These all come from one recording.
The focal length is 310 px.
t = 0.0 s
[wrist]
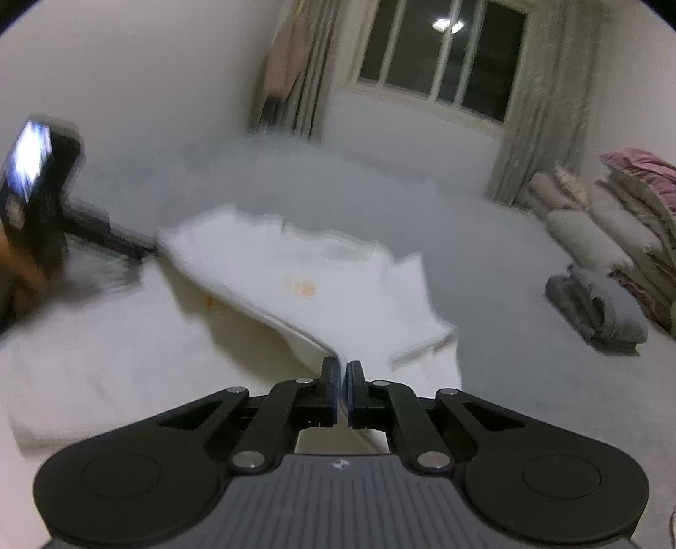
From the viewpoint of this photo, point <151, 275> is 0.294 m away.
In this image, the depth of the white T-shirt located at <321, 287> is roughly 0.333 m.
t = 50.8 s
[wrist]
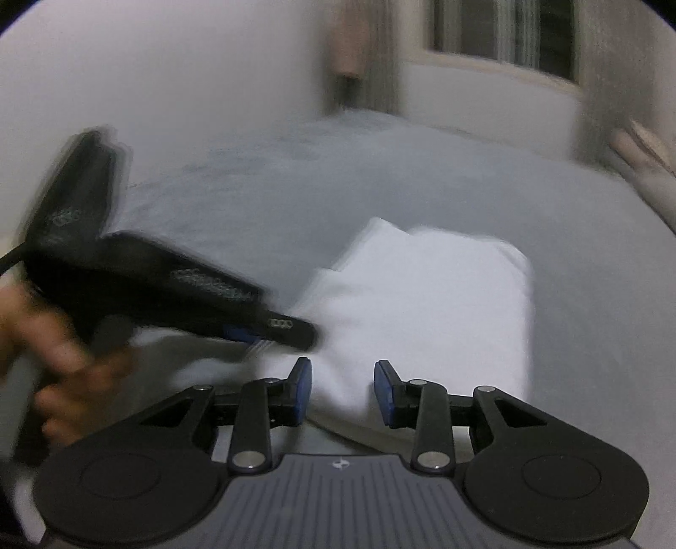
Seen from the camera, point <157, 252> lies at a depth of 0.122 m.
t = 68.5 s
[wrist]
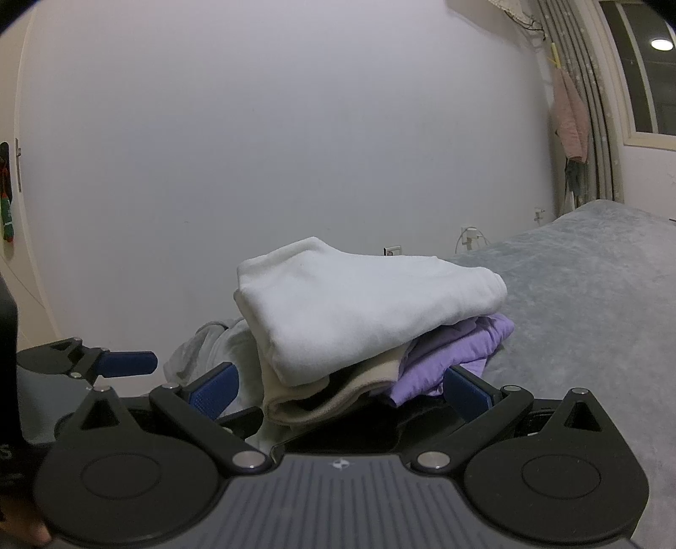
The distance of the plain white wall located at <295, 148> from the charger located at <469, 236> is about 1.046 m.
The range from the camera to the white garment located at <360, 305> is 0.226 m.
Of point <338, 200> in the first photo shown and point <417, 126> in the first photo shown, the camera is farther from point <417, 126> in the first photo shown.
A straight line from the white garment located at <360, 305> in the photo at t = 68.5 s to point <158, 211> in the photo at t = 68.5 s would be 0.938 m long.
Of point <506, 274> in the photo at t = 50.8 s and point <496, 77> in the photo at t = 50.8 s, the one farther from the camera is point <496, 77> in the photo at t = 50.8 s.
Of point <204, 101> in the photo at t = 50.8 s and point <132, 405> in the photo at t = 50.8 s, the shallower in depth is point <132, 405> in the photo at t = 50.8 s.
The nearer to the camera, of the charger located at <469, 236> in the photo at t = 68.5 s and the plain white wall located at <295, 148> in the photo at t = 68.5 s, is the plain white wall.
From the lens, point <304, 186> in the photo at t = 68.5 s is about 1.100 m away.
